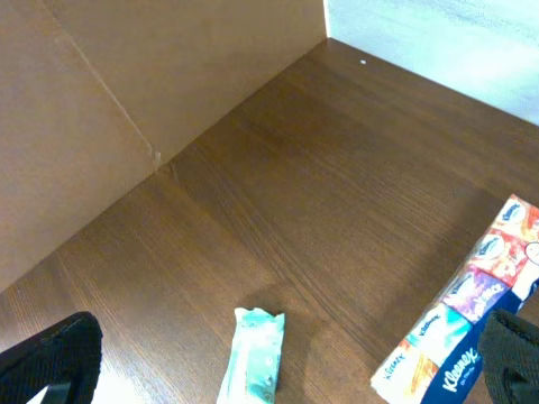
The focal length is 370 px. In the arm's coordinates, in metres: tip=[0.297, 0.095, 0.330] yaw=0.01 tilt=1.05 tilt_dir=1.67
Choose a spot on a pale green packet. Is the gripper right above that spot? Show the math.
Pale green packet: at (248, 387)
Where the gripper would land: below the picture
Error right in the picture ~ -0.100 m
Error up in the picture ~ 0.023 m
Picture right, in the arm's axes = (cos(yaw), sin(yaw)) = (cos(0.01), sin(0.01)) = (1.000, 0.010)
Picture up, in the arm's axes = (-sin(yaw), cos(yaw)) = (-0.010, 1.000)
Move = error right * picture right + error up * picture up = -0.100 * (1.000, 0.010) + 0.023 * (-0.010, 1.000) = (-0.100, 0.022) m
Target = tip + move = (0.297, 0.095) + (-0.100, 0.022) = (0.197, 0.117) m
Distance to move = sqrt((-0.100)**2 + 0.022**2) = 0.102 m
Lined up (within 0.02 m)? 0.102 >= 0.02, so no
